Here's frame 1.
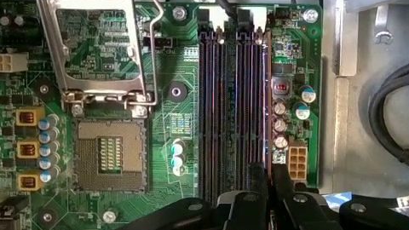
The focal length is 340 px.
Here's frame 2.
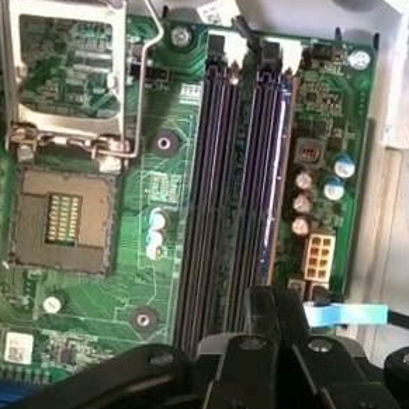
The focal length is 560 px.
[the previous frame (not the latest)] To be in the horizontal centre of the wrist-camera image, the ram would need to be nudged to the left.
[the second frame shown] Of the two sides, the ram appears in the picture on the right.
